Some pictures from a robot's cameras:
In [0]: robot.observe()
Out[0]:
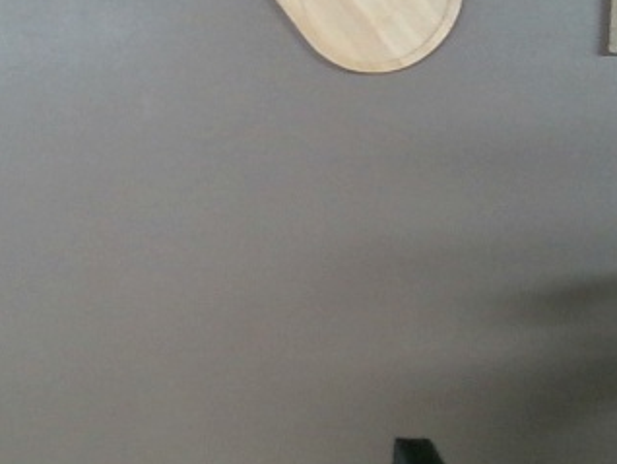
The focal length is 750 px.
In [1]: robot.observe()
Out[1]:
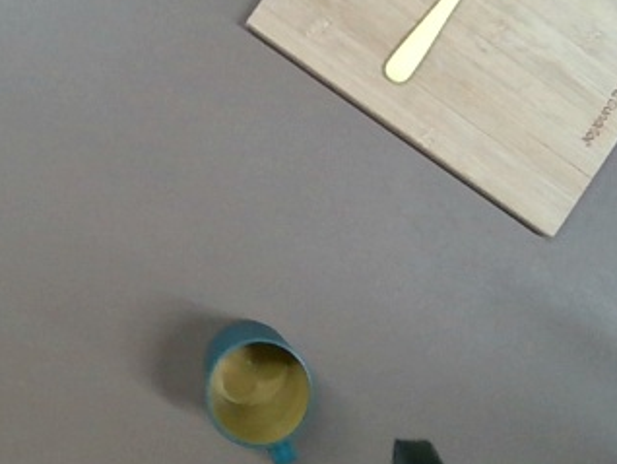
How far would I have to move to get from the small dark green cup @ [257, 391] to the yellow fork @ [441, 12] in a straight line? The Euclidean distance from the small dark green cup @ [257, 391] to the yellow fork @ [441, 12] measures 0.362 metres.
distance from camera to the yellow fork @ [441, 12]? The camera is separated from the yellow fork @ [441, 12] by 0.654 metres.
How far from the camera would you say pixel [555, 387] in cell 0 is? The camera is separated from pixel [555, 387] in cell 0 by 0.690 metres.
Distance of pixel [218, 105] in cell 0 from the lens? Pixel [218, 105] in cell 0 has a depth from the camera of 0.616 metres.
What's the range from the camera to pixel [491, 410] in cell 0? The estimated depth of pixel [491, 410] in cell 0 from the camera is 0.691 metres.
